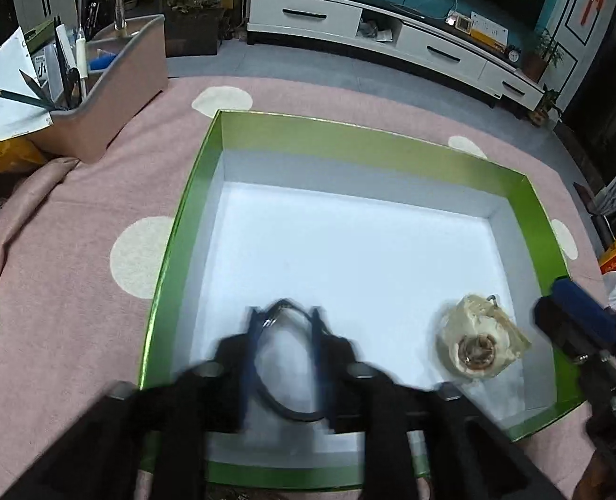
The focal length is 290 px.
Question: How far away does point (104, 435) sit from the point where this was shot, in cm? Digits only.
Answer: 4.5

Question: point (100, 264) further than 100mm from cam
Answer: yes

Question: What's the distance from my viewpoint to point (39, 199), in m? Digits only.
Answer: 0.180

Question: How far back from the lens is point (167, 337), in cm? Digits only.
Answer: 11.7

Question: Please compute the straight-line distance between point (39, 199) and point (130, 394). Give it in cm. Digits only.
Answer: 24.9

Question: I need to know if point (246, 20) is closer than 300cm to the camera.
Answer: yes

